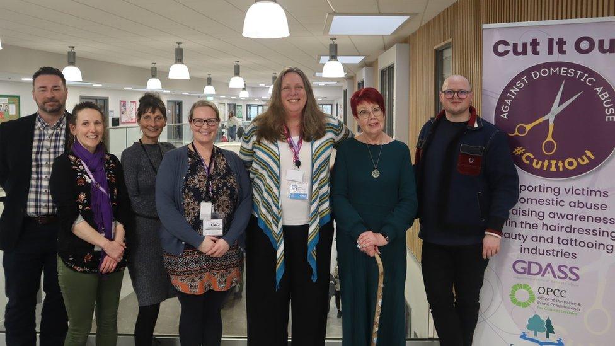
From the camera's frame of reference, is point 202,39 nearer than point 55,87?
No

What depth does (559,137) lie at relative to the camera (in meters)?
2.44

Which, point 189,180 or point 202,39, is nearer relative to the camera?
point 189,180

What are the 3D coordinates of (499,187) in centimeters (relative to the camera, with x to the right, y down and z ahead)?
(98, 7, 243)

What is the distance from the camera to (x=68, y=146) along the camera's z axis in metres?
2.61

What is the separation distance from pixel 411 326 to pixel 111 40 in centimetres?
703

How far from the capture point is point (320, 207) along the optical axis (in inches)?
95.3

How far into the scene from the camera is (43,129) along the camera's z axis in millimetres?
2625

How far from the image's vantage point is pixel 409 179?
2.40m

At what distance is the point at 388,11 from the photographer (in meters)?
5.61

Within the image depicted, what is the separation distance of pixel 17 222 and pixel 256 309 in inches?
53.4

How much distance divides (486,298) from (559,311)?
0.36 meters

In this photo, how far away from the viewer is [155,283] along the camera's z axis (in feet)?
8.59

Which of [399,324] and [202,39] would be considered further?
[202,39]

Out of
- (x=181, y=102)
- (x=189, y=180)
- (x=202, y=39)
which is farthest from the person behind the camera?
(x=181, y=102)

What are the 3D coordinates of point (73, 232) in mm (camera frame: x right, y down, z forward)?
(-1153, 295, 2350)

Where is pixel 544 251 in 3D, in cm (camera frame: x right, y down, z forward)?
(125, 41, 251)

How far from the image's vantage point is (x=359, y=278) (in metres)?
2.45

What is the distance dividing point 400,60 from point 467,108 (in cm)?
583

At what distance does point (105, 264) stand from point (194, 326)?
548mm

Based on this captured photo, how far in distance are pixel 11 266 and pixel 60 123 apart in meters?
0.83

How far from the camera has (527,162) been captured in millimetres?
2496

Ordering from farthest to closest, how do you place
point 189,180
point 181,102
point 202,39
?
point 181,102 > point 202,39 > point 189,180
